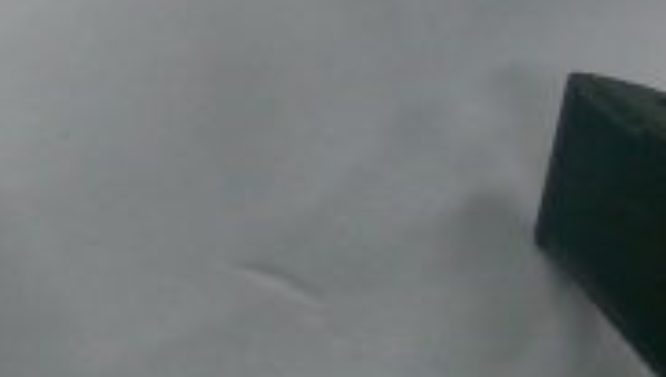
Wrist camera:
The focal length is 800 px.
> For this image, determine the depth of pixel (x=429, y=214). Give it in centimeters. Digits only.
11.1
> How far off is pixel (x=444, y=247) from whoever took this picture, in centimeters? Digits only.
11.0
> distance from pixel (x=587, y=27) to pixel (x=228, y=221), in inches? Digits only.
2.4
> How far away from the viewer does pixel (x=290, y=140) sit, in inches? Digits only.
4.3
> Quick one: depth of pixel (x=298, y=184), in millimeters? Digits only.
108
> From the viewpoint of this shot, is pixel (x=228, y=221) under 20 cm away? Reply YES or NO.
YES.
